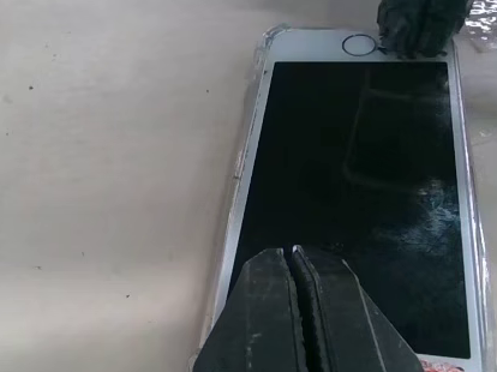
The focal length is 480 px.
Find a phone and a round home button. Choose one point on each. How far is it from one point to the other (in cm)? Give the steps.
Phone: at (354, 159), depth ≈ 12.7 cm
Round home button: at (359, 45), depth ≈ 14.8 cm
Difference in the image plane ≈ 4.0 cm
Depth difference = 14.8 − 12.7 = 2.1 cm
Straight-line distance = √(difference in the image plane² + depth difference²) = √(4.0² + 2.1²) = 4.5 cm
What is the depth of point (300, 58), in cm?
15.1
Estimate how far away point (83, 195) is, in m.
0.133
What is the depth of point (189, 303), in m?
0.112
